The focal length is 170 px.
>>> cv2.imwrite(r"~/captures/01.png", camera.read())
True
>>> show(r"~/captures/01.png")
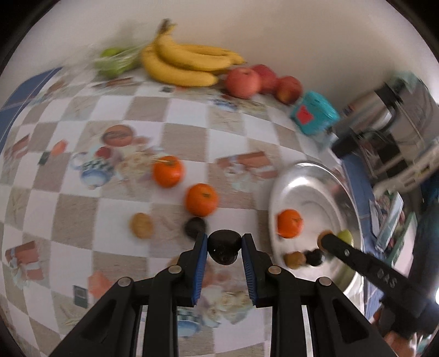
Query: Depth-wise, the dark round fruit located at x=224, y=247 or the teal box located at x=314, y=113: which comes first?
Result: dark round fruit
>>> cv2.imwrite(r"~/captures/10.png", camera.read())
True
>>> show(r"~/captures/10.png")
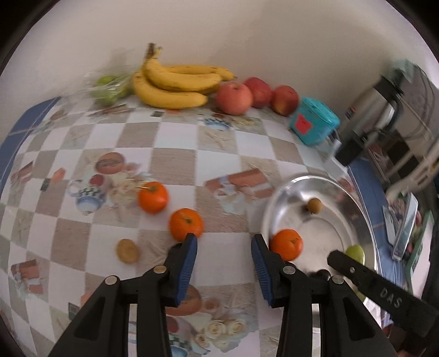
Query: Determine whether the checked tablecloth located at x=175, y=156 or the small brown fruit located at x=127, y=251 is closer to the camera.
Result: small brown fruit
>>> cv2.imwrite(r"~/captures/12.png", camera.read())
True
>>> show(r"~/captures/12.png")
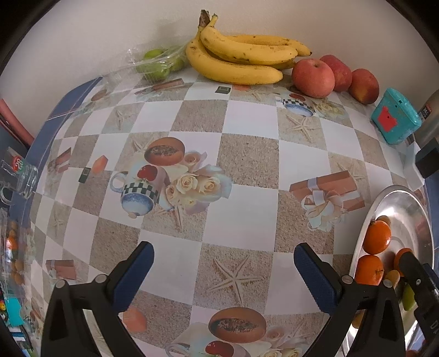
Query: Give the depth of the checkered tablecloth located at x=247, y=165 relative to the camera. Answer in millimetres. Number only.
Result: 173
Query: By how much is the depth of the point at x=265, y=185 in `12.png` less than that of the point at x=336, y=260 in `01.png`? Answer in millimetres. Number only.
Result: 70
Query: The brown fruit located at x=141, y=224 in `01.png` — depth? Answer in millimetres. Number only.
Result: 147
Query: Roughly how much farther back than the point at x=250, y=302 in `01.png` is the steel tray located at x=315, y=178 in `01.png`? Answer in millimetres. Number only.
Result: 103
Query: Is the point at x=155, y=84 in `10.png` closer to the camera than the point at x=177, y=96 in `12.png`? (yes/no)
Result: no
